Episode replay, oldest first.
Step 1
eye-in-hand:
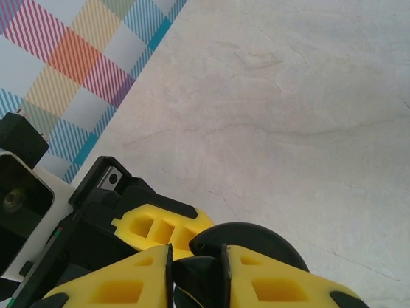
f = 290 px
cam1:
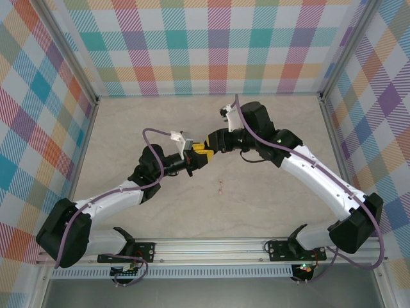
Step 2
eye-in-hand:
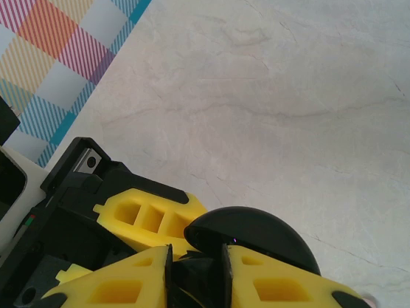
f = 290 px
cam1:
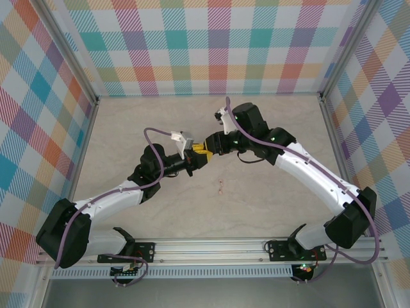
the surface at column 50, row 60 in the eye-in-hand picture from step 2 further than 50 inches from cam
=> no
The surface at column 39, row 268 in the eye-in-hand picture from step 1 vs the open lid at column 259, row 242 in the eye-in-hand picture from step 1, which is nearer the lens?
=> the open lid at column 259, row 242 in the eye-in-hand picture from step 1
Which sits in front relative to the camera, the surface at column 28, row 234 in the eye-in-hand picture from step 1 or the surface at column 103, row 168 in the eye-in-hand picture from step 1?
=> the surface at column 28, row 234 in the eye-in-hand picture from step 1
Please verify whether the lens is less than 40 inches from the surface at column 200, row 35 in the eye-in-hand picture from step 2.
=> yes
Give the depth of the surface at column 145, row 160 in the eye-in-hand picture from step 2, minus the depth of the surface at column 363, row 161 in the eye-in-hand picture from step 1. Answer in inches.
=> 5.3 inches
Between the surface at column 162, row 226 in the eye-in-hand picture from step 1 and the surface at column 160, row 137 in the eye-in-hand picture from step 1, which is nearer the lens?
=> the surface at column 162, row 226 in the eye-in-hand picture from step 1
